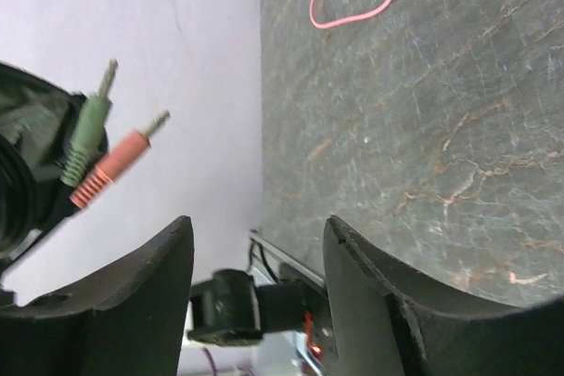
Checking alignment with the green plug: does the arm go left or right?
The answer is left.

